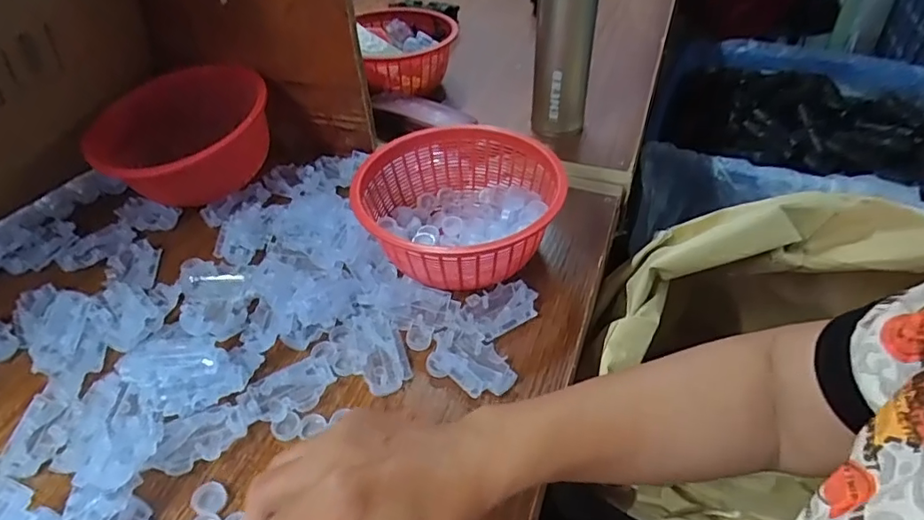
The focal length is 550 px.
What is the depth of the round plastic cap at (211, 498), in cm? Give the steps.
Opposite edges: (191, 498), (227, 498)
Physical span: about 2.4 cm
Span in the image = 227 - 191 = 36 px
Distance from the camera = focal length * physical span / span in the image = 550 * 2.4 / 36 = 36.7 cm
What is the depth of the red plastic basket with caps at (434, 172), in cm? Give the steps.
Opposite edges: (349, 194), (567, 194)
Physical span: about 20.0 cm
Span in the image = 567 - 349 = 218 px
Distance from the camera = focal length * physical span / span in the image = 550 * 20.0 / 218 = 50.5 cm
